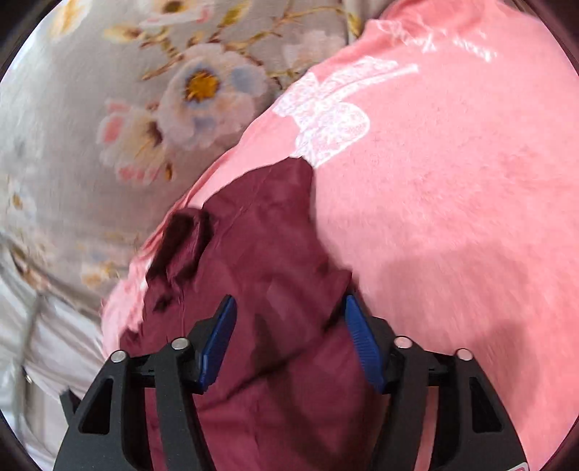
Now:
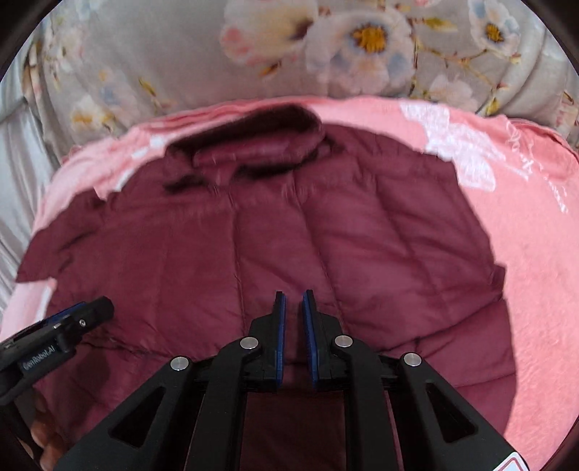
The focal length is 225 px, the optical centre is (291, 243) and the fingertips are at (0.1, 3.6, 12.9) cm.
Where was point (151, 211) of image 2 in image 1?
[157, 330]
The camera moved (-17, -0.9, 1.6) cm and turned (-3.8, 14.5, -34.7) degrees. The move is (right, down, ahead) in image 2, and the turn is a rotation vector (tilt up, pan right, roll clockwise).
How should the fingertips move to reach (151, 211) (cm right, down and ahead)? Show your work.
In image 1: (157, 330)
Lens distortion: too large to triangulate
Depth by eye ≈ 23.3 cm
Right of the camera ≈ -17.0 cm
Down from the camera ≈ -4.0 cm
From the fingertips = (right, down, depth) − fingertips = (-17.0, -4.0, 23.3) − (0.1, 3.6, 12.9) = (-17.1, -7.6, 10.4) cm
Between the fingers? no
